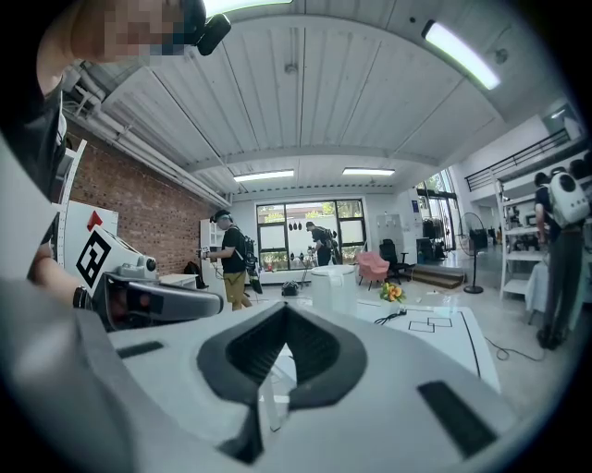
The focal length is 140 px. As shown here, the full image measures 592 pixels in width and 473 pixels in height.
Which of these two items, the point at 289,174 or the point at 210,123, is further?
the point at 289,174

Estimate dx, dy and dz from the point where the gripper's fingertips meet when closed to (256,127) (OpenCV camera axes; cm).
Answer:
(-47.2, -165.7, 160.9)

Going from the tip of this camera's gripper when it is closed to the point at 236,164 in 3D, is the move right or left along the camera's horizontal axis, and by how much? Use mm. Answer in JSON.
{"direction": "left", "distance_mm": 971}

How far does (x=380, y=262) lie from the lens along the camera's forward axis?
3029 mm

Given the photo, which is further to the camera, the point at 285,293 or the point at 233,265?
the point at 285,293

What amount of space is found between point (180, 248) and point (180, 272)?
49.6 cm

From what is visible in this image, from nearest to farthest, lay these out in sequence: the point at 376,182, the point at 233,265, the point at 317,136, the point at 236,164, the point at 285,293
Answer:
the point at 233,265 → the point at 317,136 → the point at 236,164 → the point at 285,293 → the point at 376,182

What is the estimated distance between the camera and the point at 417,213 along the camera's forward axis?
3823 millimetres

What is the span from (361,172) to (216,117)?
2645 millimetres

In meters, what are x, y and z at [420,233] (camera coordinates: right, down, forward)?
(4.482, -0.105, 3.764)

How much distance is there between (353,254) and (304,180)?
275.0cm

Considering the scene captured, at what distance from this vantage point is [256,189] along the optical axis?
4043 millimetres

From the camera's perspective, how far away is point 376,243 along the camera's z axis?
364.5 cm

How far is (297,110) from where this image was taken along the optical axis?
1469mm

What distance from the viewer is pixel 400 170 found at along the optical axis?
290.3 centimetres

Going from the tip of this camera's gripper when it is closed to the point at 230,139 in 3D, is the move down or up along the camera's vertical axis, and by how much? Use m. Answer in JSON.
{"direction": "up", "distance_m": 1.609}

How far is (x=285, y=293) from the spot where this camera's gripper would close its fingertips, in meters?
3.30

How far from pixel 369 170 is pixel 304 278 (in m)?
3.17

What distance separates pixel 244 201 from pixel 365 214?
12.708ft

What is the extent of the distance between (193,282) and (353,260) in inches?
169.43

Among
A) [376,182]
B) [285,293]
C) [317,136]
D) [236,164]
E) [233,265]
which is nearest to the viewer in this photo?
[233,265]

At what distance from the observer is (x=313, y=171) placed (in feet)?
10.26

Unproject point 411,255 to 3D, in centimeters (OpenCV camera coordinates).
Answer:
(362.3, 57.1, 338.1)

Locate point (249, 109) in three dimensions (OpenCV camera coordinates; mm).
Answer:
(-513, -1625, 1387)

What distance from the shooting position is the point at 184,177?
213.1cm

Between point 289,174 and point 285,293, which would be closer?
point 289,174

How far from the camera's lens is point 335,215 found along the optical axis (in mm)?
4355
